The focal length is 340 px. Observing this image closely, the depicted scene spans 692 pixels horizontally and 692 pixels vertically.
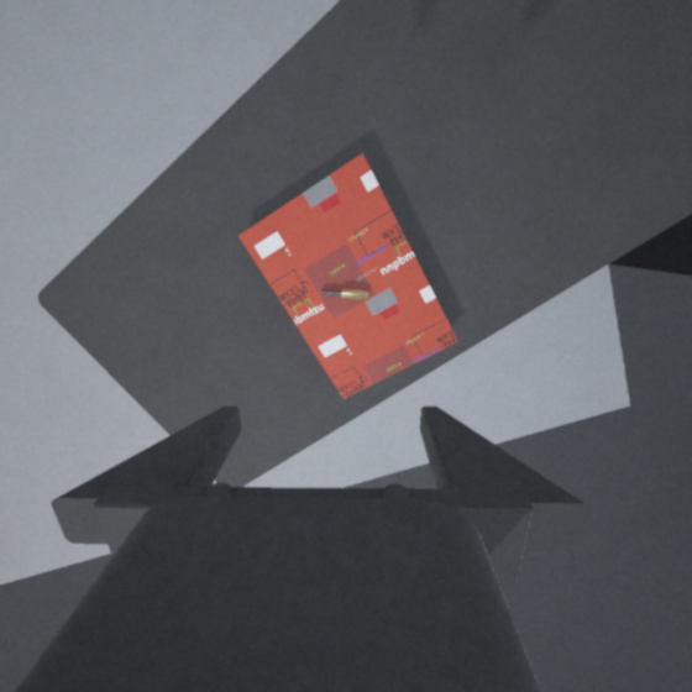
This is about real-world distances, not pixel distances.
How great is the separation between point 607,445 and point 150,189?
133.9 centimetres

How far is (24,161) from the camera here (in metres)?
0.299

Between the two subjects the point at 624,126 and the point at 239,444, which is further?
the point at 239,444

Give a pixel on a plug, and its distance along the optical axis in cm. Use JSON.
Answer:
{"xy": [347, 293], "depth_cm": 28.7}

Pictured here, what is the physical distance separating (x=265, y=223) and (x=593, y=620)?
187.9 centimetres

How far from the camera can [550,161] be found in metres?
0.278

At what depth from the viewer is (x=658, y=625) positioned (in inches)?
51.74

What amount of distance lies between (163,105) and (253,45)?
8.8 centimetres

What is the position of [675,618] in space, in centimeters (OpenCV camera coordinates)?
(125.8, 104.1, 129.7)

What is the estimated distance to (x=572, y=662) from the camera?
4.619 ft

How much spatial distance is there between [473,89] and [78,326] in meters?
0.422

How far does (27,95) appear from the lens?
283mm

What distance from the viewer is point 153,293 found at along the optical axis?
0.331 m

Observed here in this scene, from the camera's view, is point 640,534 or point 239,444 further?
point 640,534

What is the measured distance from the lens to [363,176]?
266mm

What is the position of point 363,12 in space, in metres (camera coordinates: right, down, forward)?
(0.013, -0.248, 0.253)

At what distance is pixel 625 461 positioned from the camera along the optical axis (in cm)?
108.6

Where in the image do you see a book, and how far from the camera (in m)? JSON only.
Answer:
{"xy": [350, 253], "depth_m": 0.286}
